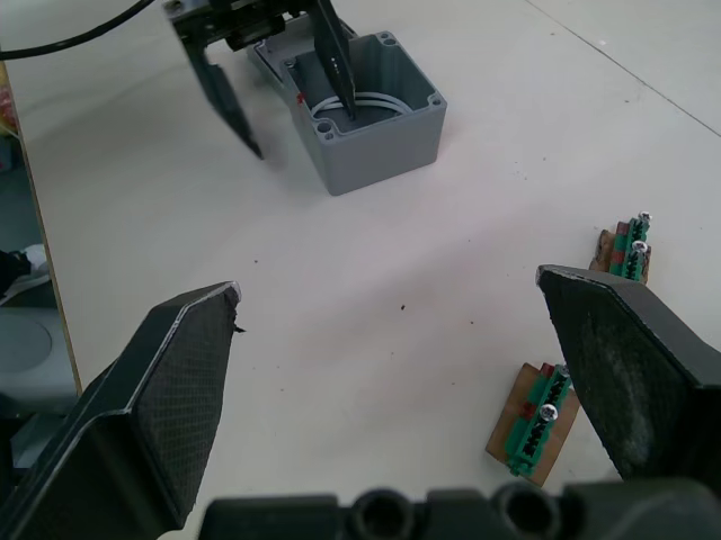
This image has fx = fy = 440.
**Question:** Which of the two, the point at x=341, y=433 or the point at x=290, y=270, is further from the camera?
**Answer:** the point at x=290, y=270

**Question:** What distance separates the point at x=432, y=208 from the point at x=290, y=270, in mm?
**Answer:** 84 millimeters

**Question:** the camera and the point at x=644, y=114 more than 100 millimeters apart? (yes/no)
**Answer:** yes

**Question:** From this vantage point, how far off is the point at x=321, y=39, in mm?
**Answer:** 243 millimeters

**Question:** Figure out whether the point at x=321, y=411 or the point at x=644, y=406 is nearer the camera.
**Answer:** the point at x=644, y=406

